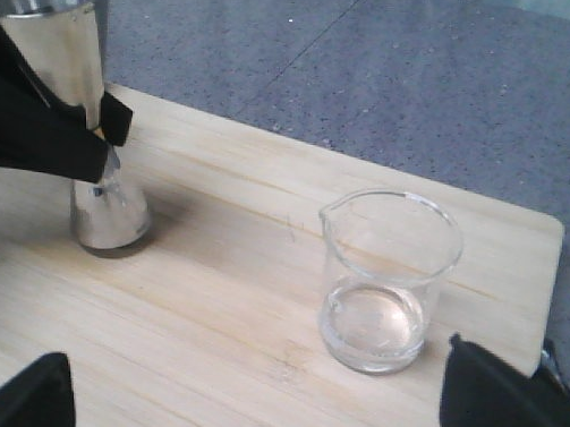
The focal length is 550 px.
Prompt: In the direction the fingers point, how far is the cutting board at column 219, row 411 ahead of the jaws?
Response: 0.076 metres

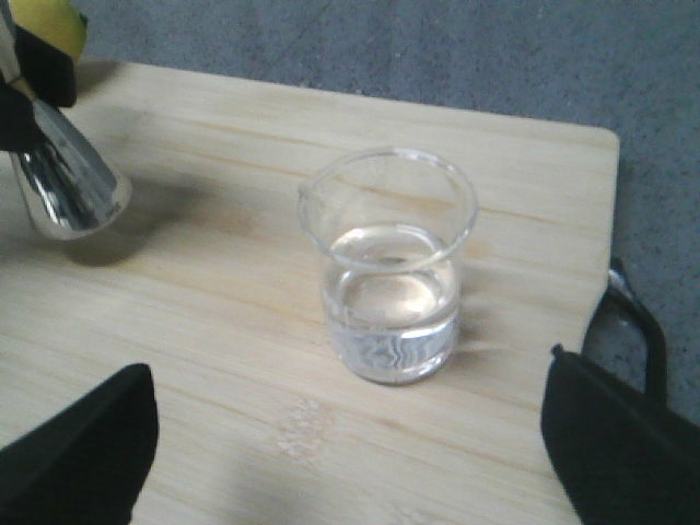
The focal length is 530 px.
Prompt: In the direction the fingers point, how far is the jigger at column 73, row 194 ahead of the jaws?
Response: 0.099 metres

